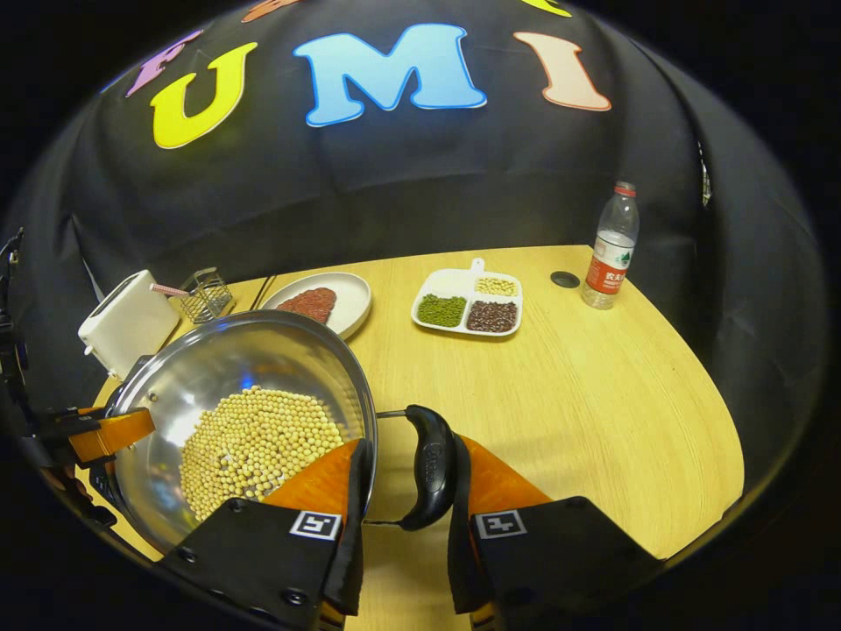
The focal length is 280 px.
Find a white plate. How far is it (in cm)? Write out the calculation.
Position in the image: (448, 283)
Edge pixels: (421, 288), (522, 303)
Size in the image = √((522 - 421)² + (303 - 288)²) = 102 px
Actual size ≈ 16.3 cm
Distance = focal length × actual size / size in the image = 280 × 16.3 / 102 = 44.7 cm
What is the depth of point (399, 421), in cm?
28.0
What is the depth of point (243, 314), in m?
0.228
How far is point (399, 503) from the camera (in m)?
0.202
